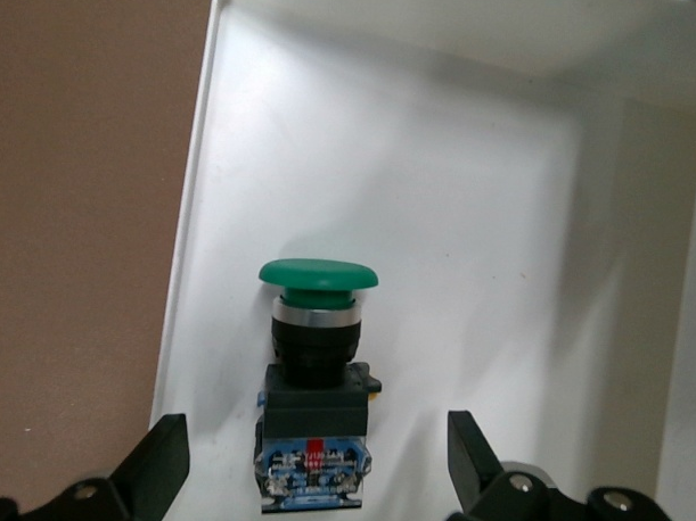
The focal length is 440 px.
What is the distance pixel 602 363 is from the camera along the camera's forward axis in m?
0.191

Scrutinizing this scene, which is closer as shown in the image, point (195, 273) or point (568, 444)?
point (195, 273)

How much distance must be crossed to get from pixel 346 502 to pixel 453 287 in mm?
88

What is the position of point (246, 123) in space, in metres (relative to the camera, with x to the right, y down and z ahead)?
(-0.037, -0.051, 0.162)

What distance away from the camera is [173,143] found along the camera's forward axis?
23.1cm

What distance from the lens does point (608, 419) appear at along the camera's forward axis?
19.4 cm

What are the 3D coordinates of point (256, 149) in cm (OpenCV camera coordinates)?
(-3.4, -4.1, 16.3)

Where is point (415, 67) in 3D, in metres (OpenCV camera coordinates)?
(0.026, -0.076, 0.173)

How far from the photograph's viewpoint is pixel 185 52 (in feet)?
0.752

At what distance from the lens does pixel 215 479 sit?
166 millimetres

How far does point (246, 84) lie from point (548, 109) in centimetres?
12.2

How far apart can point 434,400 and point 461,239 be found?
6.7cm

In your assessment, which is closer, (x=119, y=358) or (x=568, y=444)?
(x=568, y=444)

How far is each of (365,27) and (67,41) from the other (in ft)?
0.516

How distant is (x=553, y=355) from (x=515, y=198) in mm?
69

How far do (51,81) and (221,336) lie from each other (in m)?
0.165

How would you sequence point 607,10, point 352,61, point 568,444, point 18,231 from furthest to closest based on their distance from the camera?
point 18,231 → point 568,444 → point 352,61 → point 607,10

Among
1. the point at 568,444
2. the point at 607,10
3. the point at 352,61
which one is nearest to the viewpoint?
the point at 607,10

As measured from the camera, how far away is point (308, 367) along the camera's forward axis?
13.9 centimetres

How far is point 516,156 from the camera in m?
0.181

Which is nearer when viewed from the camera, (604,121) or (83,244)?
(604,121)

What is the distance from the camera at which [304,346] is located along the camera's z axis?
138 mm

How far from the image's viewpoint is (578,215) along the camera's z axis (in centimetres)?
18.6
